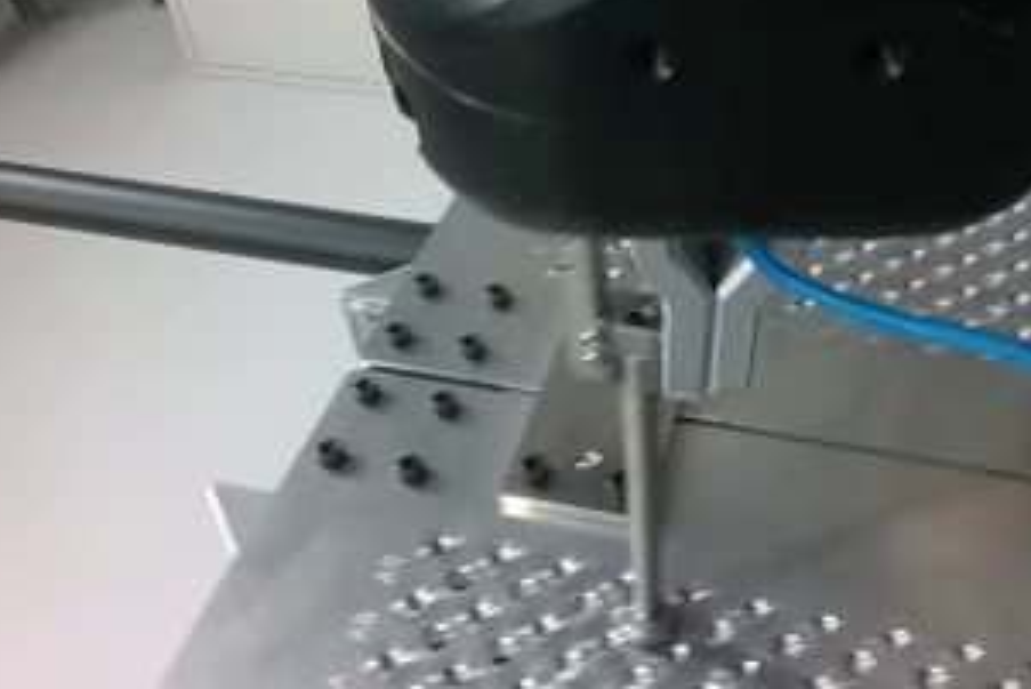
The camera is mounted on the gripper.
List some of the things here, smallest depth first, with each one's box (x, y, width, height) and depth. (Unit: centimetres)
metal rod: [620, 356, 48, 288]; 23.5 cm
black screw: [517, 452, 34, 38]; 34.7 cm
black screw: [394, 456, 38, 31]; 35.0 cm
black screw: [315, 439, 38, 34]; 35.6 cm
black screw: [428, 391, 34, 31]; 37.1 cm

